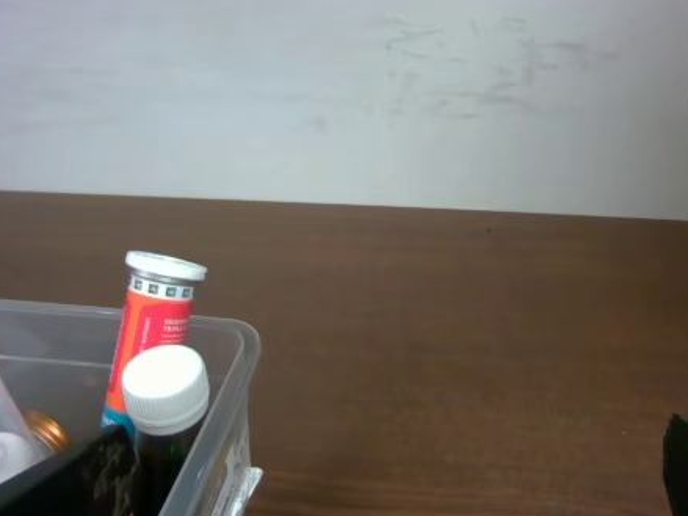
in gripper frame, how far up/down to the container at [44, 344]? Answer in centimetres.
Down: 7.1 centimeters.
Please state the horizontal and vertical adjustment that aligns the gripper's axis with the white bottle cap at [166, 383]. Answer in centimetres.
Left: 7.9 centimeters, then down: 4.6 centimeters.
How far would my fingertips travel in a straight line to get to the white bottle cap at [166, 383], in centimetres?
Around 12.2 centimeters.
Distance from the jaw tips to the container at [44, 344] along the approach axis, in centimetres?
Around 14.3 centimeters.
